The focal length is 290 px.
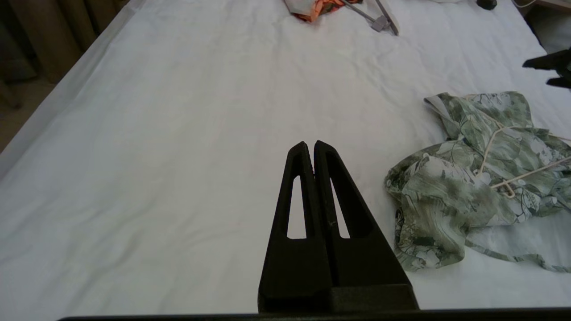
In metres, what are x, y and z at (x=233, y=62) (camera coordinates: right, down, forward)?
(-0.107, -0.208, 0.594)

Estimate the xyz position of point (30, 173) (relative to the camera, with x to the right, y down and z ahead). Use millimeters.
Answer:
(-334, 13, 376)

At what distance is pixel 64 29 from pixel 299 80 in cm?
104.4

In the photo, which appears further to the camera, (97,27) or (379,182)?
(97,27)

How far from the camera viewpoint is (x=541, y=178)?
51.7 centimetres

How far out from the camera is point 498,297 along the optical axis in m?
0.417

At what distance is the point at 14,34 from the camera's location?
1090mm

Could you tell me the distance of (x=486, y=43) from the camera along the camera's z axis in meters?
0.823

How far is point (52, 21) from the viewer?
103.0cm

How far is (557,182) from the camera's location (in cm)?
51.3

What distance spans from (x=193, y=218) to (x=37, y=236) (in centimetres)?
17.7

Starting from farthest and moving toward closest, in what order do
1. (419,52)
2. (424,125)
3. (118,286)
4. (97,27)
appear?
(97,27), (419,52), (424,125), (118,286)

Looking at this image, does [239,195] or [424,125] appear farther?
[424,125]

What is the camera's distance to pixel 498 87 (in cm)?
72.0

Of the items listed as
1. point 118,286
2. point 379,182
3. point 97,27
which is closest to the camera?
point 118,286

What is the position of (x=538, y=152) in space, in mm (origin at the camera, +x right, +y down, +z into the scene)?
(497, -22, 566)

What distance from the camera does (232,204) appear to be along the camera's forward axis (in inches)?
16.45

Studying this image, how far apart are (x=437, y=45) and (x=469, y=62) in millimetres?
93

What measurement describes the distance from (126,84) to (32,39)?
0.923m

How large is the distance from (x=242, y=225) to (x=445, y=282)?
0.997 ft

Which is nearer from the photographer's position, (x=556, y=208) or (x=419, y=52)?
(x=556, y=208)

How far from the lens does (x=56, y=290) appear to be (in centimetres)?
31.6

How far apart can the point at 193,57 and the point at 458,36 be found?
731 millimetres
